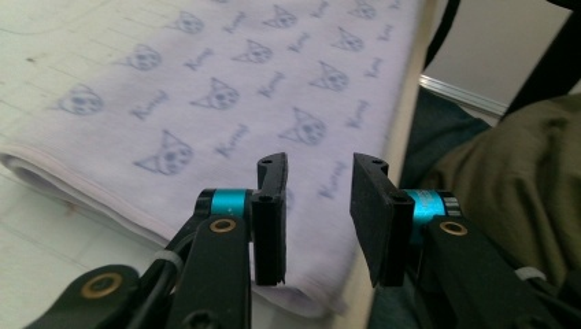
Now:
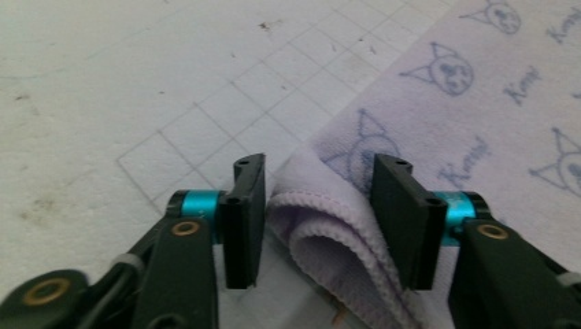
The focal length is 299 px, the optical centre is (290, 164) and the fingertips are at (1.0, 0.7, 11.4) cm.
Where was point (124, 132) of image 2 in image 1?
out of view
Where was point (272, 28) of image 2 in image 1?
[37, 60]
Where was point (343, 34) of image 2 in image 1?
[96, 54]
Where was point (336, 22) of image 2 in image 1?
[91, 47]
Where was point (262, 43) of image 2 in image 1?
[28, 71]
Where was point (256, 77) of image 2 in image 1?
[22, 93]
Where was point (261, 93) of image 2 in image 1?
[24, 102]
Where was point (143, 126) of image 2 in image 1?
out of view
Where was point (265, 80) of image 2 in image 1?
[29, 94]
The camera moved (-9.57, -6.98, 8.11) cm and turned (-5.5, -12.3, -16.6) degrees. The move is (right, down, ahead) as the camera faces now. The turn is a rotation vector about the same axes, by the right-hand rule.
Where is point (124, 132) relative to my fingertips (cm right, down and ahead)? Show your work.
Match in image 1: out of view, so can't triangulate
Estimated depth ≈ 12.2 cm
Right of the camera = (x - centre x) × depth / focal length = (124 - 290) × 12.2 / 299 = -6.8 cm
Down from the camera = (y - centre y) × depth / focal length = (132 - 164) × 12.2 / 299 = -1.3 cm
From the fingertips = (right, down, depth) - fingertips = (-6.8, -1.3, 12.2) - (1.0, 0.7, 11.4) = (-7.8, -2.0, 0.8) cm
Between the fingers? no
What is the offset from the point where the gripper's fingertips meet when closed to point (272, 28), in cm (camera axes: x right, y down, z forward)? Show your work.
Match in image 1: (37, 60)
Lens distortion: small
Corrected for the turn = (37, 60) rotated by (5.5, 12.3, 16.6) degrees = (161, -12)
Disparity in x = 161 - 272 = -111 px
Pixels from centre = 161 - 290 = -129 px
Depth = (focal length × move right - pixels from centre × move ahead) / disparity = (299 × (-9.57) - (-129) × 8.11) / (-111) = (-2861.43 - (-1046.19)) / (-111) = -1815.24 / (-111) = 16.4 cm
Right of the camera = (x - centre x) × depth / focal length = (272 - 290) × 16.4 / 299 = -1.0 cm
Down from the camera = (y - centre y) × depth / focal length = (28 - 164) × 16.4 / 299 = -7.5 cm
From the fingertips = (right, down, depth) - fingertips = (-1.0, -7.5, 16.4) - (1.0, 0.7, 11.4) = (-2.0, -8.2, 5.0) cm
Between the fingers? no
